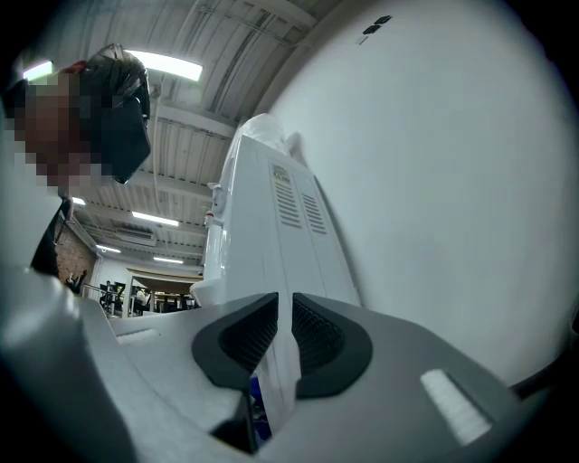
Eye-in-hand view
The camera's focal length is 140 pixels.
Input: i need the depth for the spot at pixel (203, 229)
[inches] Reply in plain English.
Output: 146.3 inches or so.
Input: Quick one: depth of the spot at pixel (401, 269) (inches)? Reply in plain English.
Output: Depth: 8.8 inches.
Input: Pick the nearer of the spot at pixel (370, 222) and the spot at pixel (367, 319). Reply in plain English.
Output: The spot at pixel (367, 319) is closest.
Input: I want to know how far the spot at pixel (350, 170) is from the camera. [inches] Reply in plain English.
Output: Somewhere near 14.5 inches.
